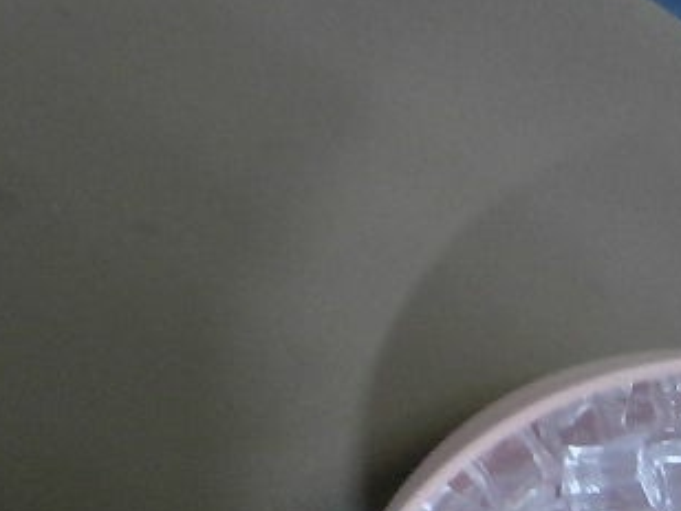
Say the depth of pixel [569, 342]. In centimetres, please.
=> It's about 33.8 centimeters away.
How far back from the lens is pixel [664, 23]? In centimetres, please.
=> Somewhere near 32.3 centimeters.
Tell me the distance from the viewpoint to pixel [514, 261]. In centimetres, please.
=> Around 33.4 centimeters.
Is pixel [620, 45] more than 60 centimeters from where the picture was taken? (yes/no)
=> No
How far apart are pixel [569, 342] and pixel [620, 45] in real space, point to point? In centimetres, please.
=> approx 9.9 centimeters
